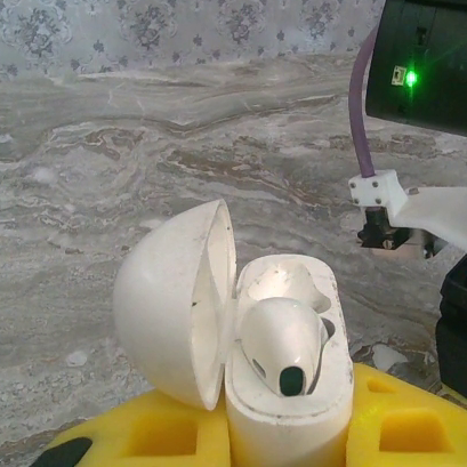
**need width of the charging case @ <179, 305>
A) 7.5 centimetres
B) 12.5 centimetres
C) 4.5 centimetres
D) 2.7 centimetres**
C

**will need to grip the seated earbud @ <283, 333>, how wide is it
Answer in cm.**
1.3 centimetres.

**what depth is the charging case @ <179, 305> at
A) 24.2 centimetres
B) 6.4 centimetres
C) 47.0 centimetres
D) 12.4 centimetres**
B

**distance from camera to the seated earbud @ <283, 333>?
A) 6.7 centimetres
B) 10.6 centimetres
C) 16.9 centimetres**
A

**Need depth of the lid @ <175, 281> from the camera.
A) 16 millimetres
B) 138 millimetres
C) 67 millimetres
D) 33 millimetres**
C

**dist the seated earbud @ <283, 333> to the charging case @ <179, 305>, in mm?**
16 millimetres.

